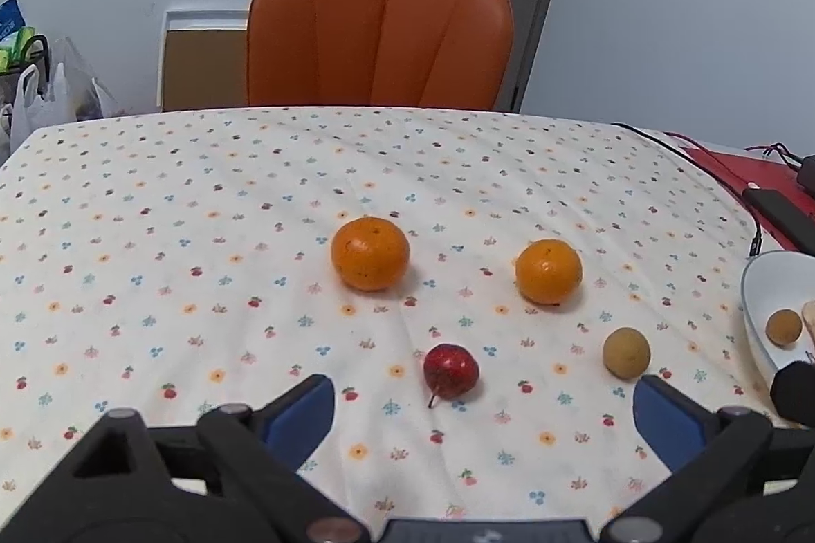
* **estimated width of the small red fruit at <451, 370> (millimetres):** 25
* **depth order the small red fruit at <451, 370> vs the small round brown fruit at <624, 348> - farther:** small round brown fruit
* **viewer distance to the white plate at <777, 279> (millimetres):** 349
